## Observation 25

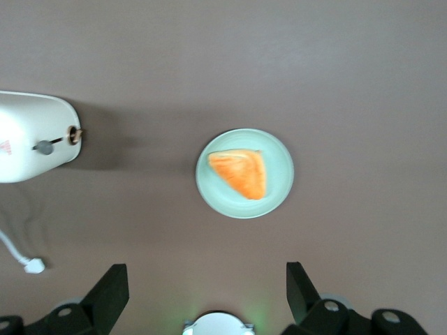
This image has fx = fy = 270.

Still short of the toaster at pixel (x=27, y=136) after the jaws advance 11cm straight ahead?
yep
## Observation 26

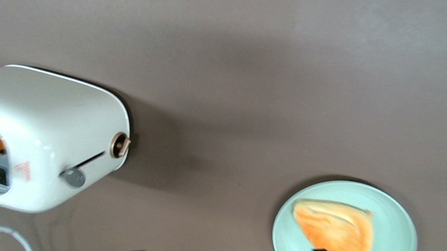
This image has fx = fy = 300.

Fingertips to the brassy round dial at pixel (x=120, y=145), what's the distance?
approx. 32.8cm
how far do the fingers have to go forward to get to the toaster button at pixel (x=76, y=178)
approx. 17.8cm
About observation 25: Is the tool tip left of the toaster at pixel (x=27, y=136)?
nope
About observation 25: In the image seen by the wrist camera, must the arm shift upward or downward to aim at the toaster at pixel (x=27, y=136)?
up
